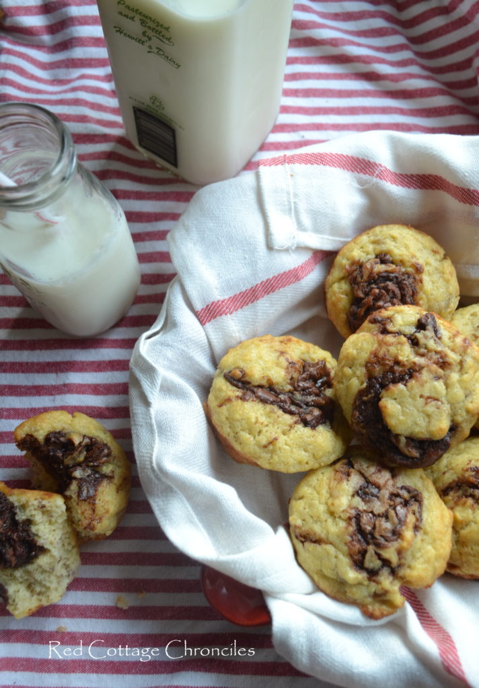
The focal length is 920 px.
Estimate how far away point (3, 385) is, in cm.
47.8
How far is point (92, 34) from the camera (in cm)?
53.1
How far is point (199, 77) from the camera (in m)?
0.42
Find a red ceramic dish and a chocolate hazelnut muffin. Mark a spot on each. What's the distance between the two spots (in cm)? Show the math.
Red ceramic dish: pixel (234, 599), depth ≈ 41.5 cm
Chocolate hazelnut muffin: pixel (369, 532), depth ≈ 39.3 cm
Gap across the image ≈ 6.7 cm
Depth gap = 41.5 - 39.3 = 2.2 cm
Straight-line distance = √(gap across the image² + depth gap²) = √(6.7² + 2.2²) = 7.1 cm
